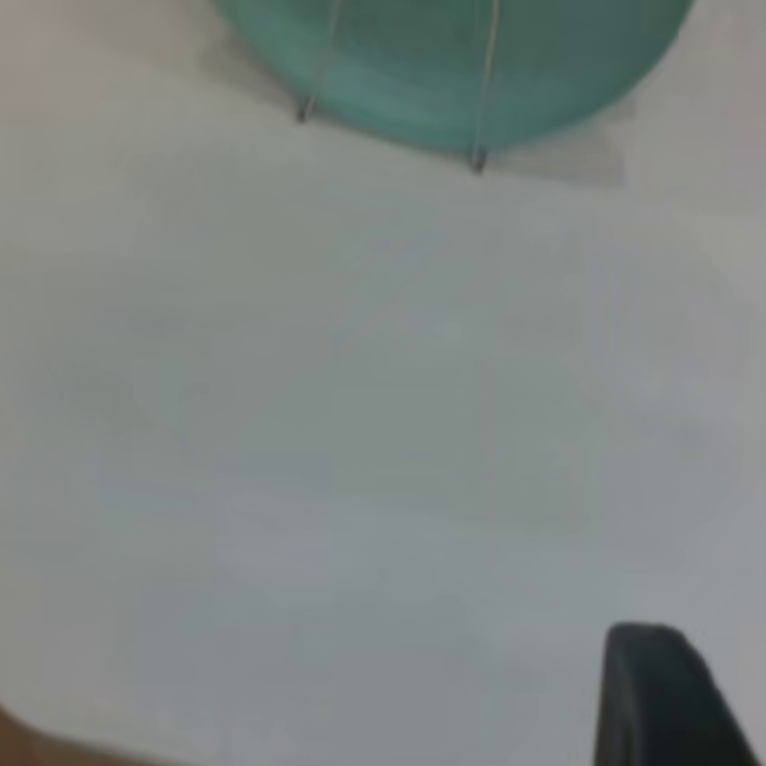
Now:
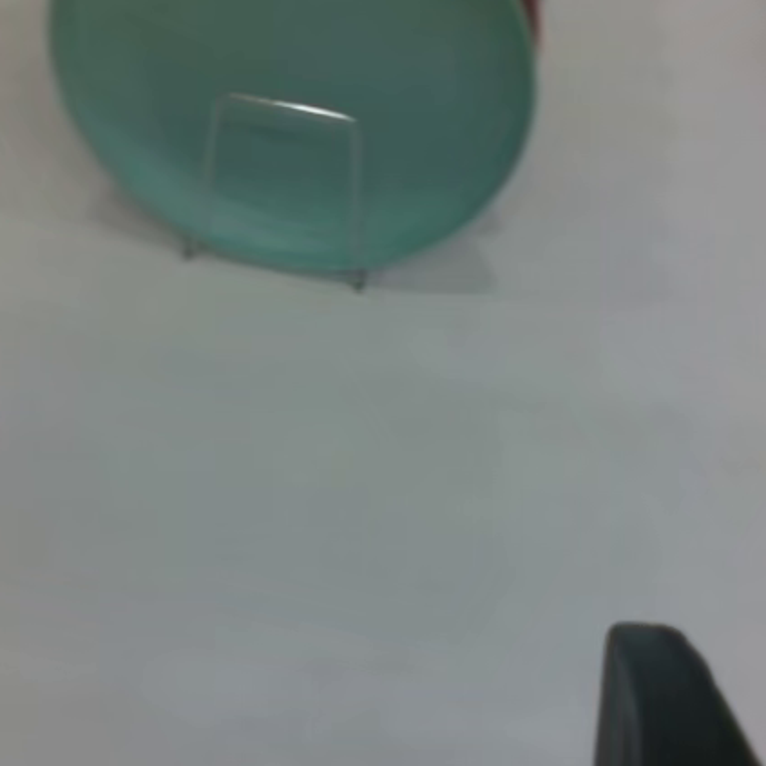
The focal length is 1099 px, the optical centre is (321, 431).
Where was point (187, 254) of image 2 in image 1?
[300, 116]
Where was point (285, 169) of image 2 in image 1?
[414, 32]
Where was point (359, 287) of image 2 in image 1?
[479, 167]
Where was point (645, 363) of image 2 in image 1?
out of view
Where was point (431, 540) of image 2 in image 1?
[526, 444]
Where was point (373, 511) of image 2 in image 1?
[469, 408]
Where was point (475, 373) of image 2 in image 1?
[591, 273]
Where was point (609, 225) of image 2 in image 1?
[754, 124]
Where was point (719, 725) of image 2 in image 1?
on the gripper
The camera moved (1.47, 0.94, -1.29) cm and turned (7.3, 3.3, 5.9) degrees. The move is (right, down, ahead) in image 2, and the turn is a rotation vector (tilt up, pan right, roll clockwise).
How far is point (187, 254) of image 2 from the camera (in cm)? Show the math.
Same point in image 1: (300, 116)
Lens distortion: small
Corrected for the turn = (300, 116) rotated by (-7.3, -3.3, -5.9) degrees = (214, 269)
Shift in x = 214 − 187 = 27 px
Pixels from centre = 214 − 321 = -107 px
Depth = (focal length × move right − pixels from centre × move ahead) ÷ shift = (1099 × 1.47 − (-107) × (-1.29)) ÷ 27 = (1615.53 − 138.03) ÷ 27 = 1477.5 ÷ 27 = 54.7 cm
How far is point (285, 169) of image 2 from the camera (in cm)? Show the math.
Same point in image 1: (414, 32)
Lens distortion: small
Corrected for the turn = (414, 32) rotated by (-7.3, -3.3, -5.9) degrees = (315, 181)
Shift in x = 315 − 285 = 30 px
Pixels from centre = 315 − 321 = -6 px
Depth = (focal length × move right − pixels from centre × move ahead) ÷ shift = (1099 × 1.47 − (-6) × (-1.29)) ÷ 30 = (1615.53 − 7.74) ÷ 30 = 1607.79 ÷ 30 = 53.6 cm
